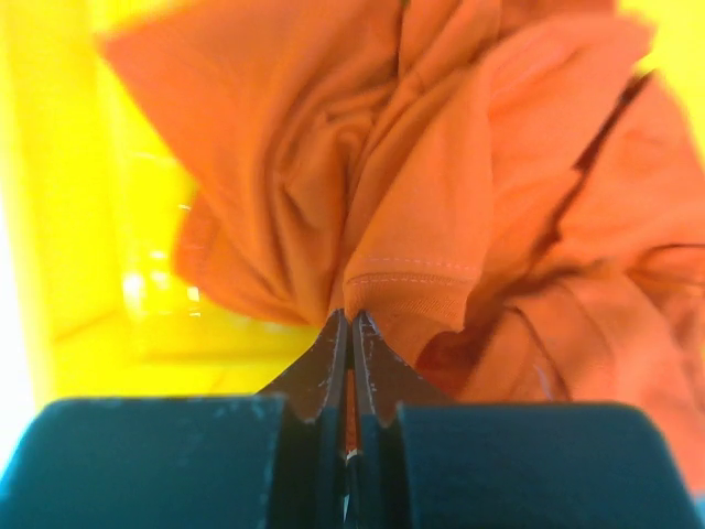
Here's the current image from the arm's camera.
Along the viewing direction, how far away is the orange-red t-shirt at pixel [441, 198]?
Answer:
5.9 inches.
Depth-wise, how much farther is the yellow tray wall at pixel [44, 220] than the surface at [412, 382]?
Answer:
3.3 inches.
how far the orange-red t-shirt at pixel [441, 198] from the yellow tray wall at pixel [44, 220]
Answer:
6.1 inches.
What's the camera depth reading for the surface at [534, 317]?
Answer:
7.1 inches.
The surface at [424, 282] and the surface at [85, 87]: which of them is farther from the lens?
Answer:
The surface at [85, 87].
